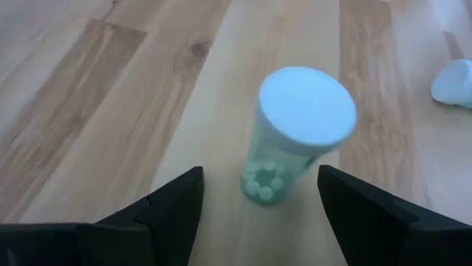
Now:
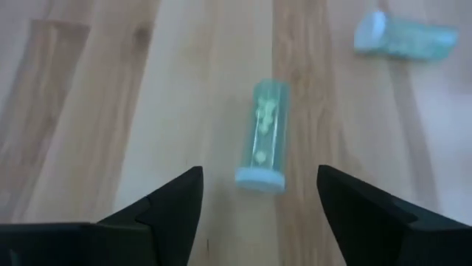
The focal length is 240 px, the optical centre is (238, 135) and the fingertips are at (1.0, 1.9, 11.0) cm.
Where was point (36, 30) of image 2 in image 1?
[91, 29]
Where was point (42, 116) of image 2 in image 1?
[71, 114]
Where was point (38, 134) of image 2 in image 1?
[62, 131]
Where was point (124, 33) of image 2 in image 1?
[180, 44]
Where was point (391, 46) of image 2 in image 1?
out of view
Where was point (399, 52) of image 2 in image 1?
out of view
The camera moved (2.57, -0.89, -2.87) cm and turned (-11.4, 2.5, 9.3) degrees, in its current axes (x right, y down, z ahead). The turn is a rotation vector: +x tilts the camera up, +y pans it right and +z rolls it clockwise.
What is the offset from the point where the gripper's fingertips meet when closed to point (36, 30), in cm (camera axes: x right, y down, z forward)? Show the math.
Same point in image 1: (91, 29)
Lens distortion: small
With the camera's turn undone = (91, 29) rotated by (11.4, -2.5, -9.3) degrees = (37, -8)
Parallax in y = -8 - 30 = -38 px
Pixels from centre = -8 - 135 = -143 px
Depth = (focal length · move down - pixels from centre · move ahead) / parallax = (240 · (-0.89) - (-143) · (-2.87)) / (-38) = (-213.6 - 410.41) / (-38) = -624.01 / (-38) = 16.4 cm
Right of the camera ≈ -14.0 cm
Down from the camera ≈ -7.2 cm
From the fingertips = (right, down, depth) - fingertips = (-14.0, -7.2, 16.4) - (1.0, 1.9, 11.0) = (-15.0, -9.1, 5.4) cm
Between the fingers? no
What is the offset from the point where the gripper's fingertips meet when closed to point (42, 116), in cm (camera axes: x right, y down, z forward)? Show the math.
Same point in image 1: (71, 114)
Lens distortion: small
With the camera's turn undone = (71, 114) rotated by (11.4, -2.5, -9.3) degrees = (45, 93)
Parallax in y = 93 - 116 = -23 px
Pixels from centre = 93 - 135 = -42 px
Depth = (focal length · move down - pixels from centre · move ahead) / parallax = (240 · (-0.89) - (-42) · (-2.87)) / (-23) = (-213.6 - 120.54) / (-23) = -334.14 / (-23) = 14.5 cm
Right of the camera ≈ -12.0 cm
Down from the camera ≈ -1.2 cm
From the fingertips = (right, down, depth) - fingertips = (-12.0, -1.2, 14.5) - (1.0, 1.9, 11.0) = (-13.0, -3.1, 3.5) cm
Between the fingers? no
